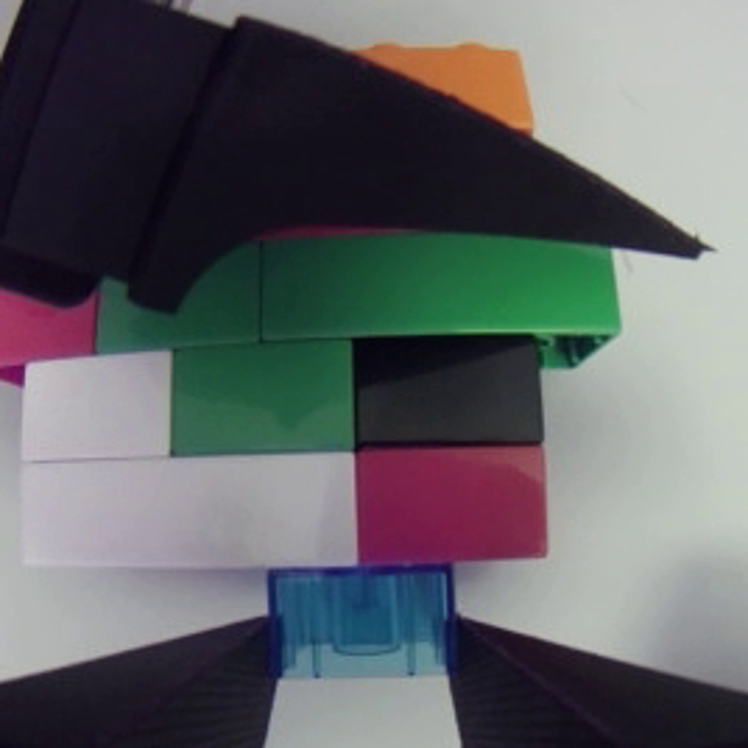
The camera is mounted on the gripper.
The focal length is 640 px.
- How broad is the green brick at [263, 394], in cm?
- 1.8 centimetres
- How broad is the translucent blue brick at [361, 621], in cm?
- 1.8 centimetres
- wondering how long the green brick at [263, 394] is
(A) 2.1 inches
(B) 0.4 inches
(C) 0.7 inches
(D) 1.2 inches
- D
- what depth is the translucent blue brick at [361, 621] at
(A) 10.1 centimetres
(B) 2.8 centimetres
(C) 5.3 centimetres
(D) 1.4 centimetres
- A
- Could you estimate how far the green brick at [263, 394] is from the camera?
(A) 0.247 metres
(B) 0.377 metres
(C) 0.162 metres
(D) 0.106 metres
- D
